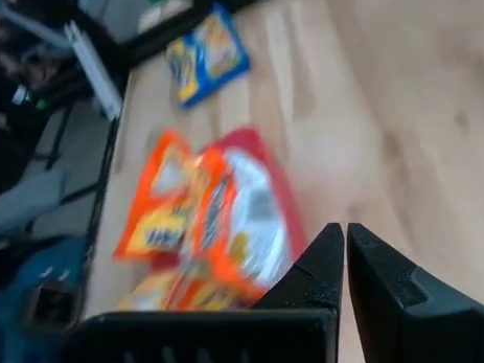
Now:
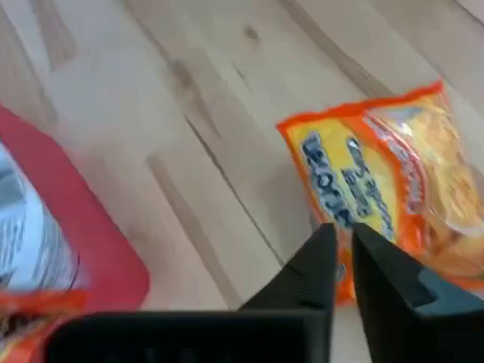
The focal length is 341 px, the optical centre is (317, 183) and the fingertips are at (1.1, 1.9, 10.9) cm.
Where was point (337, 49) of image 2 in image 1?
out of view
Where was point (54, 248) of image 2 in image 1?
[283, 261]
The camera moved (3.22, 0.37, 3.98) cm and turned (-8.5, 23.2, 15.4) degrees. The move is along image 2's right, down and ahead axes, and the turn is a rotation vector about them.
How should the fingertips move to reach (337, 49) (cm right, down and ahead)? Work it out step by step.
In image 1: out of view, so can't triangulate
Estimated depth ≈ 26.9 cm
Right of the camera = (x - centre x) × depth / focal length = (337 - 317) × 26.9 / 341 = 1.6 cm
Down from the camera = (y - centre y) × depth / focal length = (49 - 183) × 26.9 / 341 = -10.6 cm
From the fingertips = (right, down, depth) - fingertips = (1.6, -10.6, 26.9) - (1.1, 1.9, 10.9) = (0.5, -12.5, 16.0) cm
If I closed now, would that point be between the fingertips? no
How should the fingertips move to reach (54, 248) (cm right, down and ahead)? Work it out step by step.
In image 1: (283, 261)
Lens distortion: small
Without the rotation = (283, 261) rotated by (8.5, -23.2, -15.4) degrees = (152, 242)
Disparity in x = 152 - 54 = 98 px
Pixels from centre = 152 - 317 = -165 px
Depth = (focal length × move right - pixels from centre × move ahead) / disparity = (341 × 3.22 - (-165) × 3.98) / 98 = (1098.02 - (-656.7)) / 98 = 1754.72 / 98 = 17.9 cm
Right of the camera ≈ -14.0 cm
Down from the camera ≈ 3.5 cm
From the fingertips = (right, down, depth) - fingertips = (-14.0, 3.5, 17.9) - (1.1, 1.9, 10.9) = (-15.1, 1.6, 7.0) cm
If I closed now, would that point be between the fingertips? no
